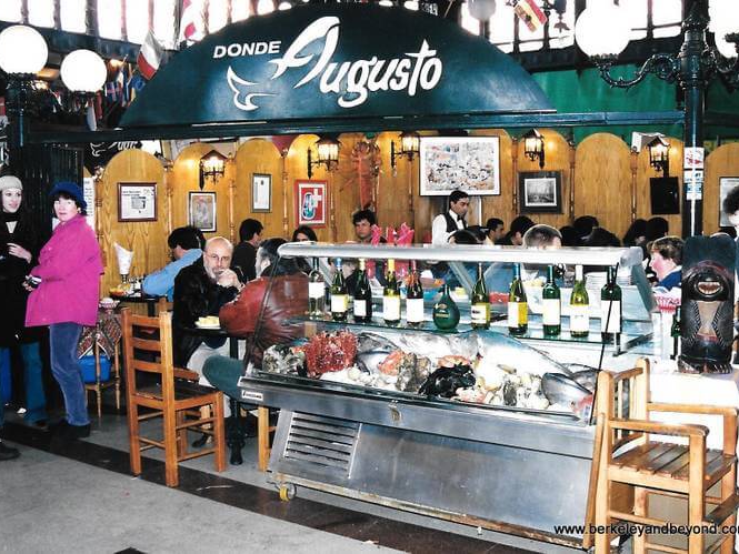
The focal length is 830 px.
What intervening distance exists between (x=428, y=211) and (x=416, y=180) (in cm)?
71

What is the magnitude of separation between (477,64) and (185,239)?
2907 mm

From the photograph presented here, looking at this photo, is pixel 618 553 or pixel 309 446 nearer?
pixel 618 553

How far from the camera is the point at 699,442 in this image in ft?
10.5

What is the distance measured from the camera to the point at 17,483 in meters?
5.18

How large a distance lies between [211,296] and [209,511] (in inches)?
65.6

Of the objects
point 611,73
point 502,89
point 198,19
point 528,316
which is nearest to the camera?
point 528,316

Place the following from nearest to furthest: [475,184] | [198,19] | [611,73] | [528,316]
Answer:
[528,316] < [198,19] < [475,184] < [611,73]

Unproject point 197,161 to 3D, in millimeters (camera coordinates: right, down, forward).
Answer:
(-2315, -1553, 11131)

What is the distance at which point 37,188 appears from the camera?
23.7 ft

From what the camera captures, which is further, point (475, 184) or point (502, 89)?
point (475, 184)

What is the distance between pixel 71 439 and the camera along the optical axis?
6.13 m

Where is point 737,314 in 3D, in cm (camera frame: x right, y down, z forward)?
(225, 23, 514)

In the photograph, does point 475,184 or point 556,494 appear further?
point 475,184

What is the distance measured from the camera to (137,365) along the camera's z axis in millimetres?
5165

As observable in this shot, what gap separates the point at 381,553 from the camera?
13.3 ft

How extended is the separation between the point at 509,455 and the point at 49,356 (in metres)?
4.67

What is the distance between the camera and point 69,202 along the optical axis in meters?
6.16

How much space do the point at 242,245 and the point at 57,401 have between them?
8.67 ft

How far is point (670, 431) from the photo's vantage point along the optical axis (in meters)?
3.27

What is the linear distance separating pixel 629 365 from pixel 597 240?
402cm

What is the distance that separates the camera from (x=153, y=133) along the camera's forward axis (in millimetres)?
6686

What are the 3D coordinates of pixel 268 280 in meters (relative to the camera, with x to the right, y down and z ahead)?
(-0.62, 0.02, 5.06)
